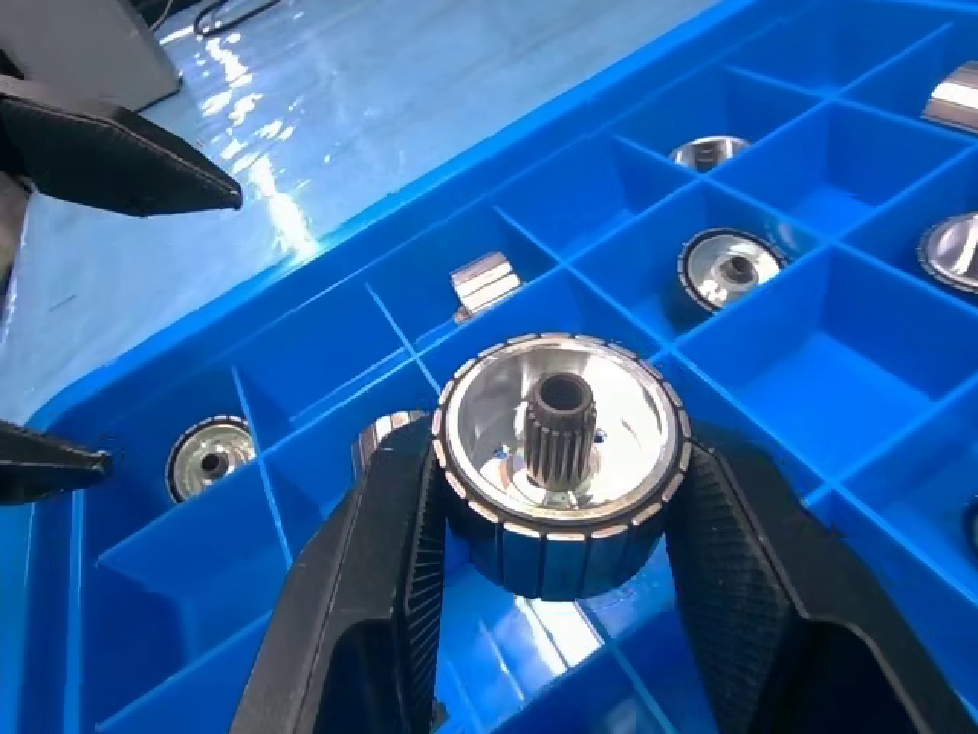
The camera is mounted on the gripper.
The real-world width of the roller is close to 32 millimeters.
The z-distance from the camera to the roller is 76 millimeters.
